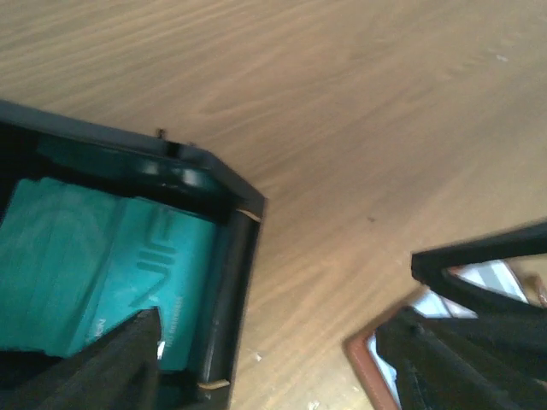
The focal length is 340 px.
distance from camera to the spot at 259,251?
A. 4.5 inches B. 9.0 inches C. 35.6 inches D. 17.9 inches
B. 9.0 inches
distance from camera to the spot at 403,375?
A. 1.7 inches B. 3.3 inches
B. 3.3 inches
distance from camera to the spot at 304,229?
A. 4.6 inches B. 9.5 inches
B. 9.5 inches
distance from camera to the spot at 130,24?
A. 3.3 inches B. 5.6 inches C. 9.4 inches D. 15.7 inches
C. 9.4 inches
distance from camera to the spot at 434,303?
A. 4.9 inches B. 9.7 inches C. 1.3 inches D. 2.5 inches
B. 9.7 inches
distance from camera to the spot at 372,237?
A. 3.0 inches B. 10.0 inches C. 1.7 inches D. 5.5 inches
B. 10.0 inches
